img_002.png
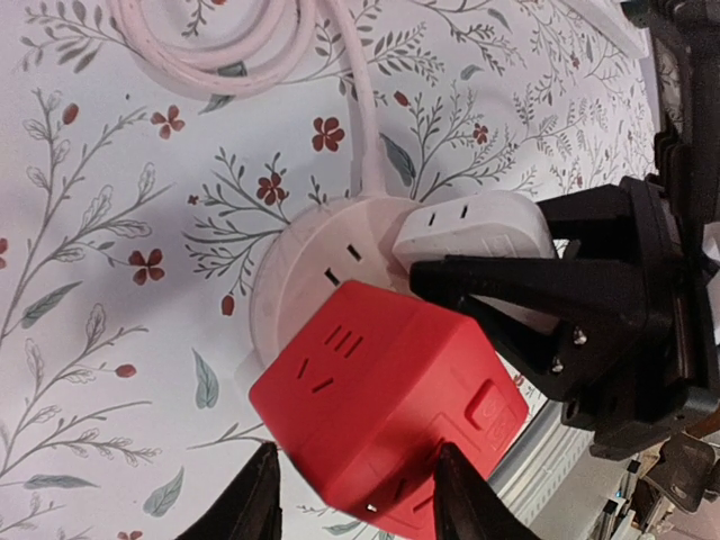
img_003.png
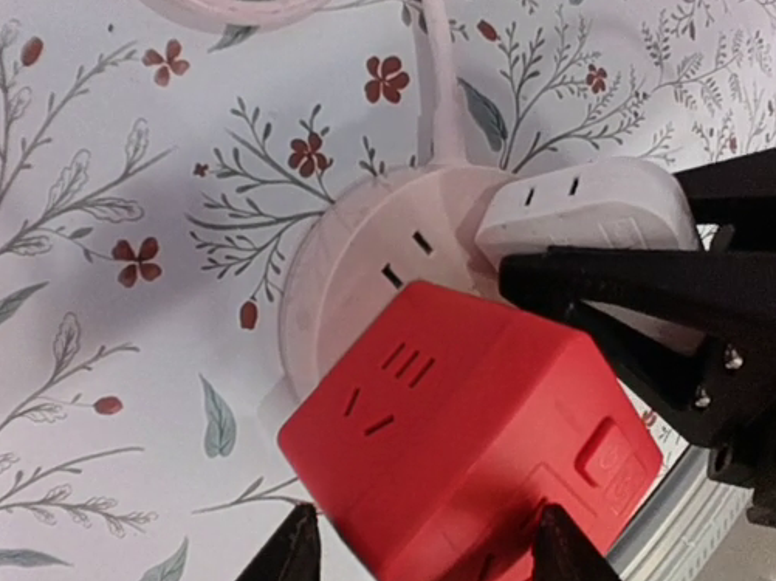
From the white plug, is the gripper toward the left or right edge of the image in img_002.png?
left
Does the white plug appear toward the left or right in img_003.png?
right
